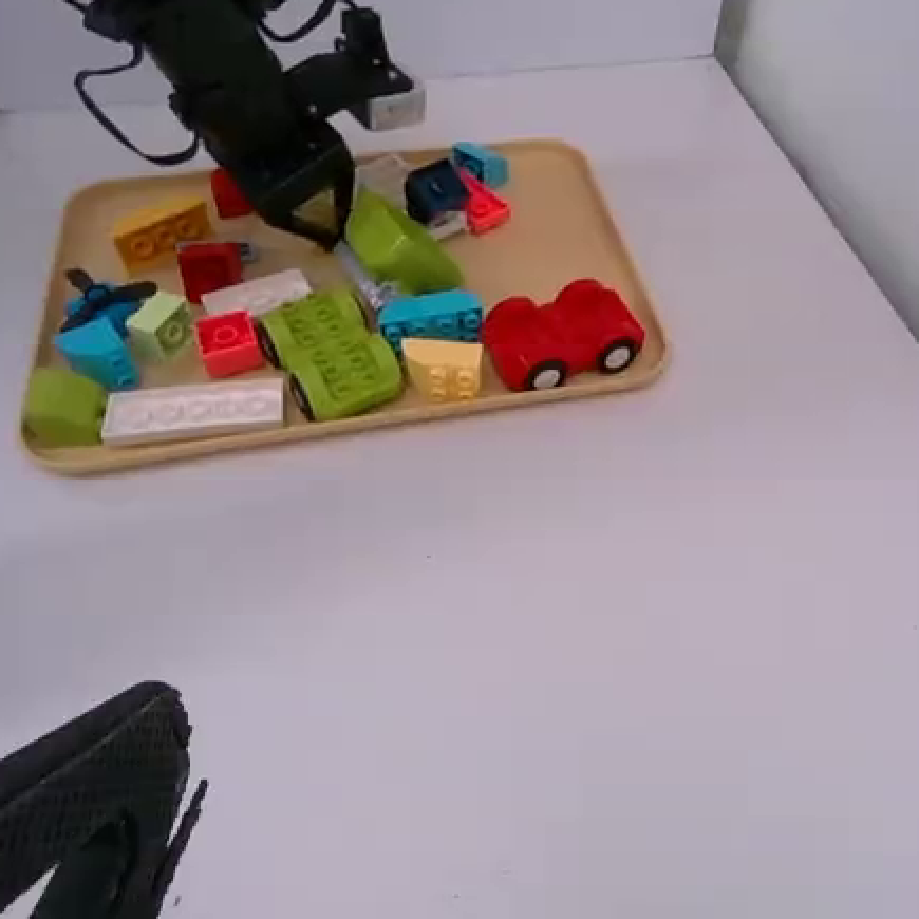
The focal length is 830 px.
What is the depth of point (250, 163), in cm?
46.7
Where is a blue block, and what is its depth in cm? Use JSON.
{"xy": [94, 347], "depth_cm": 46.5}
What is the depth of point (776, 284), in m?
0.596
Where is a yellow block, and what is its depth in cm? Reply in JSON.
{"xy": [444, 368], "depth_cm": 47.9}
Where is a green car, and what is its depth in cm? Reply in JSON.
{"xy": [341, 368], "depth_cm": 47.9}
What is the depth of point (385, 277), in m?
0.519
